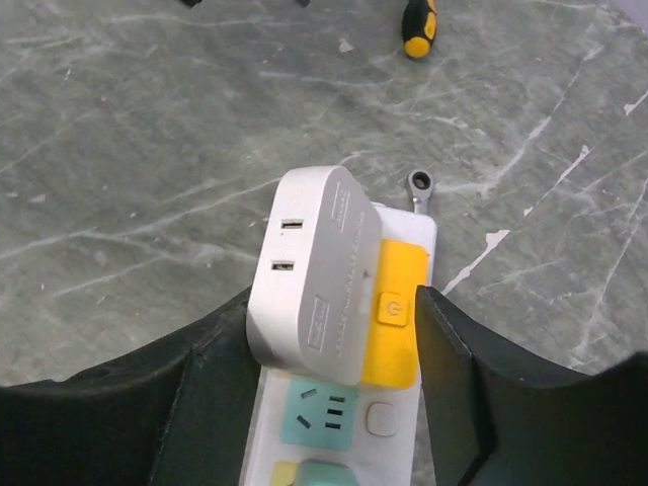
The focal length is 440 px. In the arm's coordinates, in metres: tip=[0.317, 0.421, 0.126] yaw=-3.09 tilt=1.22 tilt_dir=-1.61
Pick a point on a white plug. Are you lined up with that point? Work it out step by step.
White plug: pixel (318, 263)
Going straight down, the gripper lands at: (305, 337)
Error right in the image ≈ -0.012 m (measured in the arm's xy plane; from this camera angle, the point appears right of the landing spot)
Error up in the image ≈ 0.005 m
Image right, in the arm's axes = (cos(yaw), sin(yaw)) = (cos(-3.09), sin(-3.09)) = (-0.999, -0.052)
Image up, in the arm's axes = (-sin(yaw), cos(yaw)) = (0.052, -0.999)
Move = error right × image right + error up × image up = -0.012 × (-0.999, -0.052) + 0.005 × (0.052, -0.999) = (0.012, -0.004) m
Target = tip + move = (0.317, 0.421) + (0.012, -0.004) = (0.329, 0.417) m
Distance to move = √(0.012² + (-0.004)²) = 0.013 m
Lined up (within 0.02 m)? 0.013 < 0.02, so yes
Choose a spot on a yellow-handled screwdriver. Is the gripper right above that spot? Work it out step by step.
Yellow-handled screwdriver: pixel (413, 43)
Going straight down, the gripper lands at: (305, 337)
Error right in the image ≈ 0.068 m
Error up in the image ≈ 0.208 m
Image right, in the arm's axes = (cos(yaw), sin(yaw)) = (cos(-3.09), sin(-3.09)) = (-0.999, -0.052)
Image up, in the arm's axes = (-sin(yaw), cos(yaw)) = (0.052, -0.999)
Move = error right × image right + error up × image up = 0.068 × (-0.999, -0.052) + 0.208 × (0.052, -0.999) = (-0.057, -0.211) m
Target = tip + move = (0.317, 0.421) + (-0.057, -0.211) = (0.260, 0.210) m
Distance to move = √((-0.057)² + (-0.211)²) = 0.219 m
Lined up (within 0.02 m)? 0.219 ≥ 0.02, so no
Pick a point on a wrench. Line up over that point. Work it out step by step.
Wrench: pixel (419, 181)
Going straight down, the gripper lands at: (305, 337)
Error right in the image ≈ 0.075 m
Error up in the image ≈ 0.108 m
Image right, in the arm's axes = (cos(yaw), sin(yaw)) = (cos(-3.09), sin(-3.09)) = (-0.999, -0.052)
Image up, in the arm's axes = (-sin(yaw), cos(yaw)) = (0.052, -0.999)
Move = error right × image right + error up × image up = 0.075 × (-0.999, -0.052) + 0.108 × (0.052, -0.999) = (-0.069, -0.112) m
Target = tip + move = (0.317, 0.421) + (-0.069, -0.112) = (0.248, 0.309) m
Distance to move = √((-0.069)² + (-0.112)²) = 0.132 m
Already lined up (within 0.02 m)? 0.132 ≥ 0.02, so no
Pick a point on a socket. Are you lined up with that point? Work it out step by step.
Socket: pixel (321, 402)
Going straight down, the gripper lands at: (305, 337)
Error right in the image ≈ 0.005 m
Error up in the image ≈ -0.034 m
Image right, in the arm's axes = (cos(yaw), sin(yaw)) = (cos(-3.09), sin(-3.09)) = (-0.999, -0.052)
Image up, in the arm's axes = (-sin(yaw), cos(yaw)) = (0.052, -0.999)
Move = error right × image right + error up × image up = 0.005 × (-0.999, -0.052) + (-0.034) × (0.052, -0.999) = (-0.007, 0.034) m
Target = tip + move = (0.317, 0.421) + (-0.007, 0.034) = (0.310, 0.455) m
Distance to move = √((-0.007)² + 0.034²) = 0.035 m
Lined up (within 0.02 m)? 0.035 ≥ 0.02, so no
